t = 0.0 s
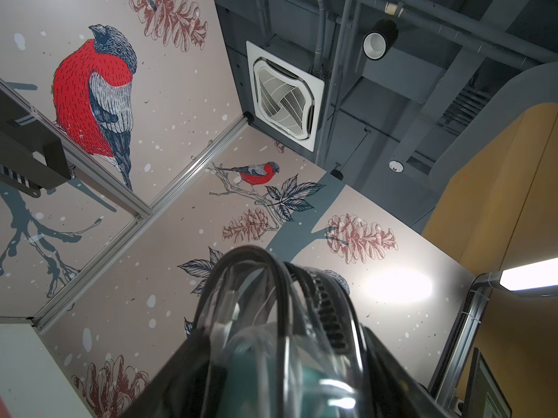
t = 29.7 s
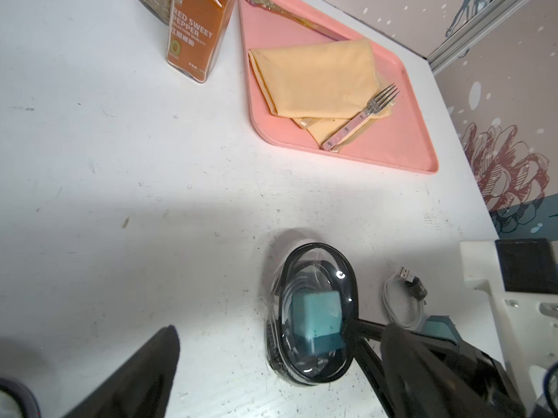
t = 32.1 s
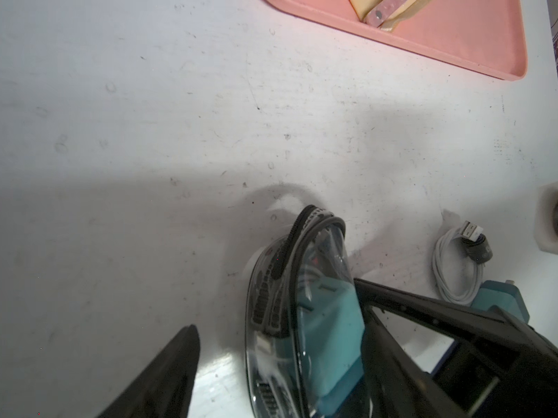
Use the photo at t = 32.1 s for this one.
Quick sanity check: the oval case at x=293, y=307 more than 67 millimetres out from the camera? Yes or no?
Yes.

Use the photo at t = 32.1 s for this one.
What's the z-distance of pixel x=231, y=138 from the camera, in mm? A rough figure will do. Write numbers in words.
One hundred twenty-nine millimetres.

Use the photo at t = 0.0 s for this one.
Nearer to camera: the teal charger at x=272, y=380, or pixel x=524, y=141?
The teal charger at x=272, y=380.

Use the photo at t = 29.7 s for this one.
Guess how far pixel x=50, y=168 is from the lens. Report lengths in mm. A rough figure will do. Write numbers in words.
One hundred seventy millimetres.

